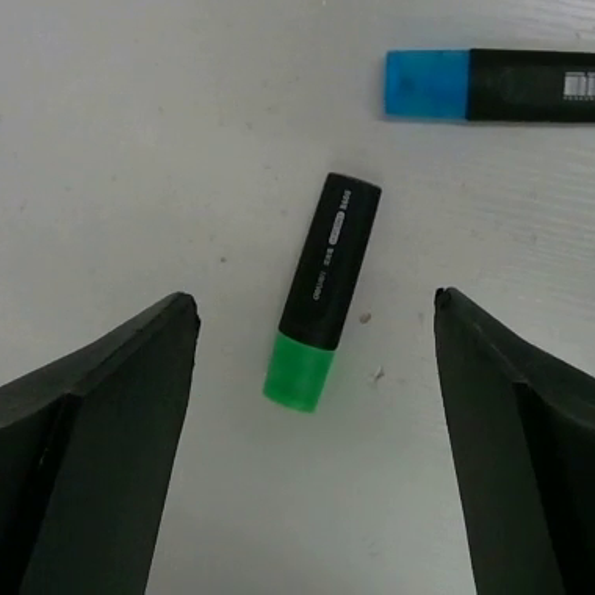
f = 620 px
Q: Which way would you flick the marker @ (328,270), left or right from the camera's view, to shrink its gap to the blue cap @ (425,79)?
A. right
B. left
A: A
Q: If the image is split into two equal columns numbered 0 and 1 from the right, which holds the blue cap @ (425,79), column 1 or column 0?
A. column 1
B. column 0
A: B
